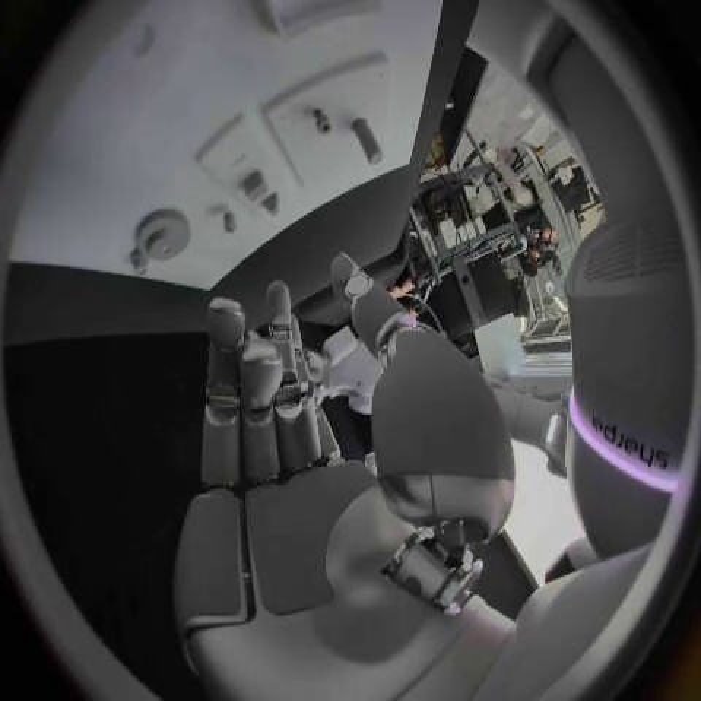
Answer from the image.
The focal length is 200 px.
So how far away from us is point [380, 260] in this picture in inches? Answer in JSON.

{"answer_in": 35.4}

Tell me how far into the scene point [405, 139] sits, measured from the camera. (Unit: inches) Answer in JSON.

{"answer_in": 7.7}

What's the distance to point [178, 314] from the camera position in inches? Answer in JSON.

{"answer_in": 12.5}

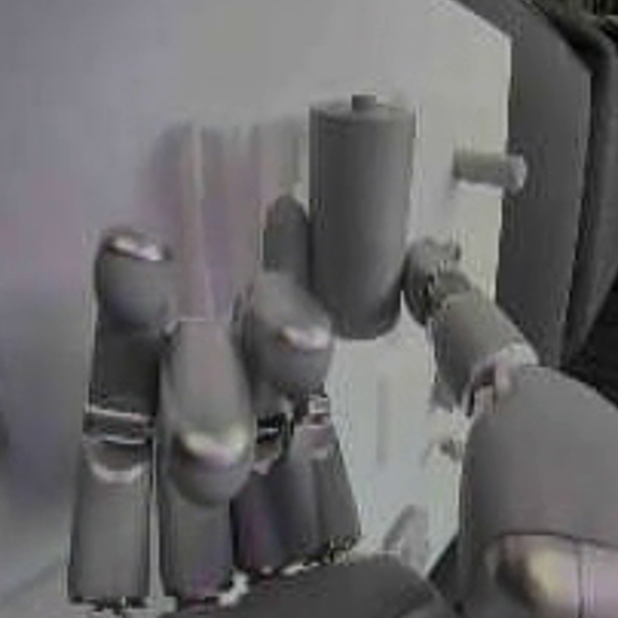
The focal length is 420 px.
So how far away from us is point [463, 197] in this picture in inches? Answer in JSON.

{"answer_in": 10.2}

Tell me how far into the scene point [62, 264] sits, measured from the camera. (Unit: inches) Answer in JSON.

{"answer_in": 4.4}

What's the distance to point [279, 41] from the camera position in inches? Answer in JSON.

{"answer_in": 5.7}

